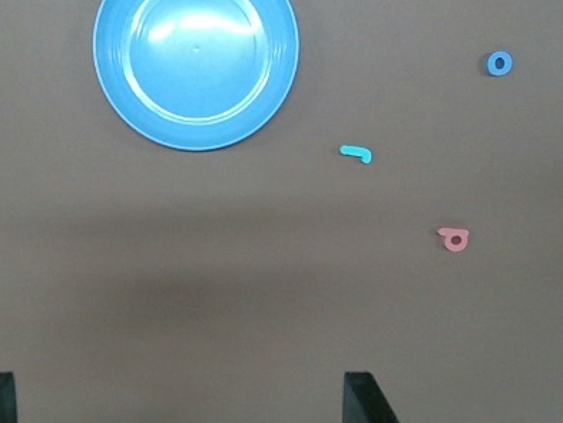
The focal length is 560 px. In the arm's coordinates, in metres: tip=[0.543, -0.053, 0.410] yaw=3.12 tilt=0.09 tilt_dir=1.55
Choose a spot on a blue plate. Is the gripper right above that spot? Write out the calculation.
Blue plate: pixel (194, 27)
Going straight down, the gripper lands at: (206, 163)
Offset right in the image ≈ -0.008 m
Offset up in the image ≈ 0.135 m
Image right, in the arm's axes = (cos(yaw), sin(yaw)) = (cos(3.12), sin(3.12)) = (-1.000, 0.022)
Image up, in the arm's axes = (-sin(yaw), cos(yaw)) = (-0.022, -1.000)
Move = offset right × image right + offset up × image up = -0.008 × (-1.000, 0.022) + 0.135 × (-0.022, -1.000) = (0.005, -0.135) m
Goal = tip + move = (0.543, -0.053) + (0.005, -0.135) = (0.548, -0.188) m
Distance to move = √(0.005² + (-0.135)²) = 0.135 m
Lined up (within 0.02 m)? 0.135 ≥ 0.02, so no
